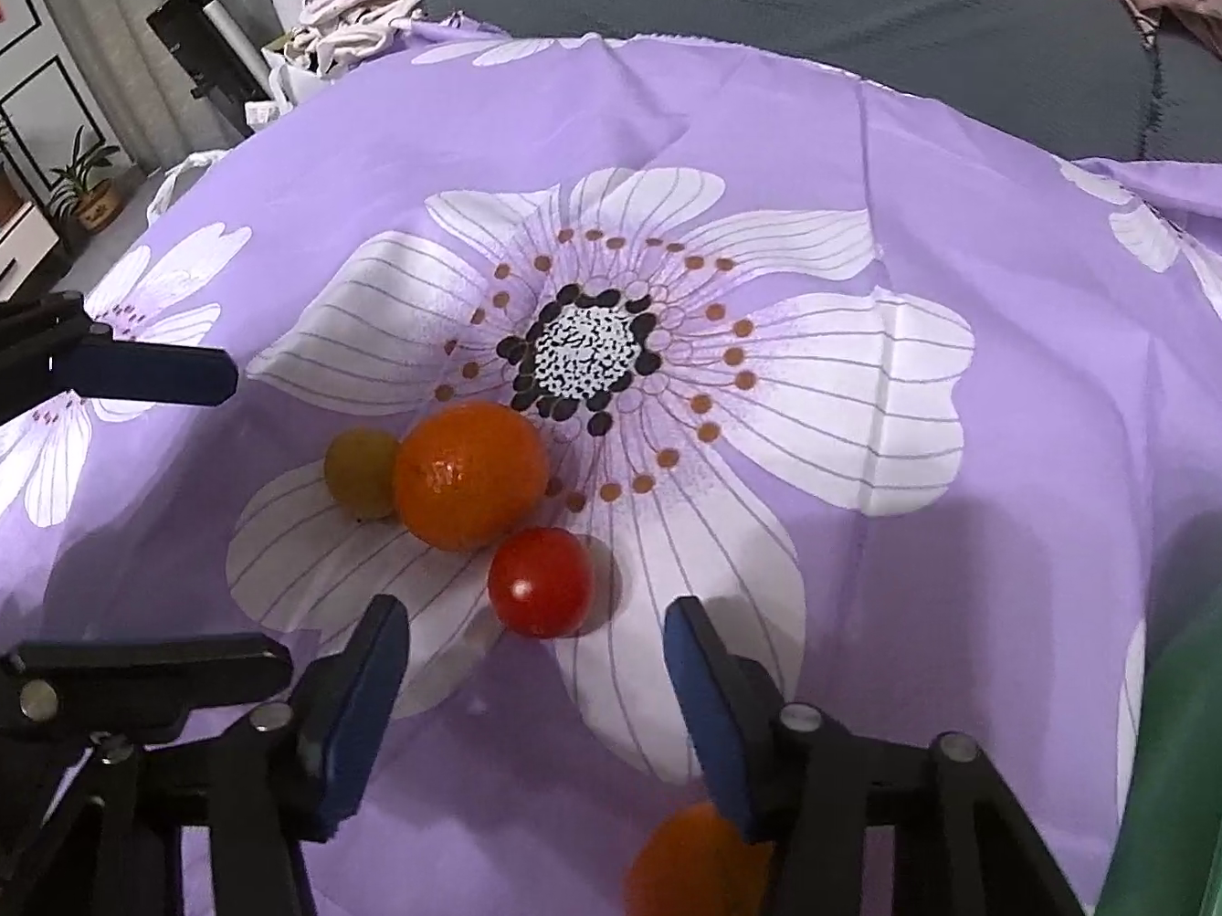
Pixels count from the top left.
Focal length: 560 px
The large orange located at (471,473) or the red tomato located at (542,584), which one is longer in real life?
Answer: large orange
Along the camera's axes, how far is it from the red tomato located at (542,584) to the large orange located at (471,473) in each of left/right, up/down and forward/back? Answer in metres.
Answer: left: 0.017 / up: 0.026 / forward: 0.005
